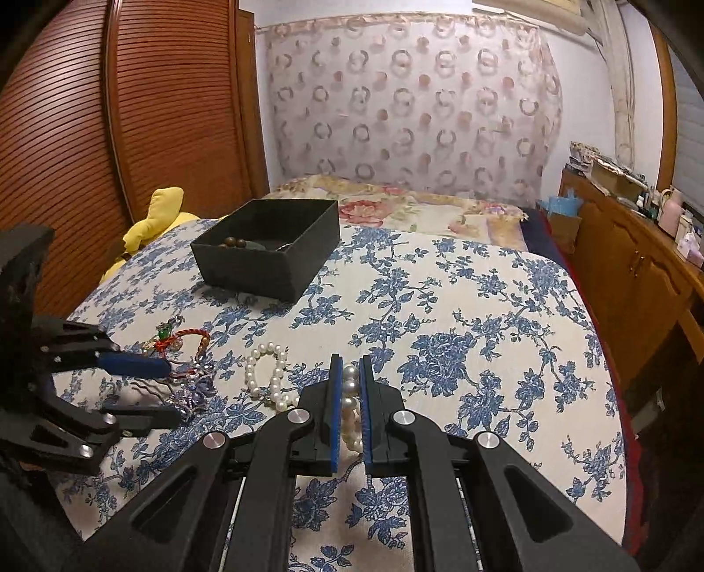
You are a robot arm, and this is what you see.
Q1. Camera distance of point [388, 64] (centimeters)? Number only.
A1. 144.1

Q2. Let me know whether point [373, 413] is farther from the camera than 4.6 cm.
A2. Yes.

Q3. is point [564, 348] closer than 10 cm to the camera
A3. No.

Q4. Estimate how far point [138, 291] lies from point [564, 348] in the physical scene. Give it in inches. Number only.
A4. 19.9

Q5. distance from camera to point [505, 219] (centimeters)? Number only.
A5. 107.3

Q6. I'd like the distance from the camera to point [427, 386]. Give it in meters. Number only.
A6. 0.180

